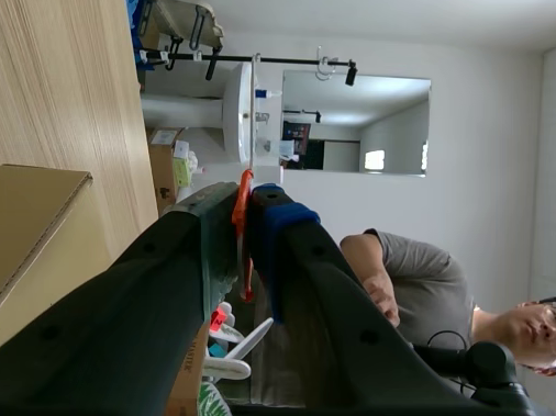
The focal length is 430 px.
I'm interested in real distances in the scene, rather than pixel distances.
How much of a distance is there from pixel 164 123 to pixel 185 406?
6.017 ft

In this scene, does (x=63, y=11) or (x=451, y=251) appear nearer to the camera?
(x=63, y=11)

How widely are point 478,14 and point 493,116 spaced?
0.678 metres

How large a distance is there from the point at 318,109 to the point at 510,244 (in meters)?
1.425

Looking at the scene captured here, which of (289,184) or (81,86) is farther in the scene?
(289,184)

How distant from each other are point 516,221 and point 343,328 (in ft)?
9.318

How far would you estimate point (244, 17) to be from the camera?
2.199 meters

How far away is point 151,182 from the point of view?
24.40 inches

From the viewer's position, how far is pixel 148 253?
0.089m

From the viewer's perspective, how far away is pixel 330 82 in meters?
2.556

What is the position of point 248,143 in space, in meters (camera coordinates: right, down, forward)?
(-0.160, -0.359, 2.366)

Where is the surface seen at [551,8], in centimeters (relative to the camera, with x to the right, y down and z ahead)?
(125.6, -91.9, 188.1)

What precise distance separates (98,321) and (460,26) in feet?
8.176

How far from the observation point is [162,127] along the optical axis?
2263 mm

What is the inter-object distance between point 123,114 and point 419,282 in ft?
2.845

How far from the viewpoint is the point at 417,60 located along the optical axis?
243.6 cm

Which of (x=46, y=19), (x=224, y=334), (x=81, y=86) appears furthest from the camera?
(x=224, y=334)

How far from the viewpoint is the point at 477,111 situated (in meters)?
2.463

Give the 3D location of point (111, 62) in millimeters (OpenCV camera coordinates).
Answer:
(-175, -154, 446)

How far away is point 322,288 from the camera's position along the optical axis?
0.257 feet

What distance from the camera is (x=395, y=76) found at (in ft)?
8.046

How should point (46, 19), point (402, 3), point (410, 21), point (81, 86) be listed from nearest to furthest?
point (46, 19) → point (81, 86) → point (402, 3) → point (410, 21)
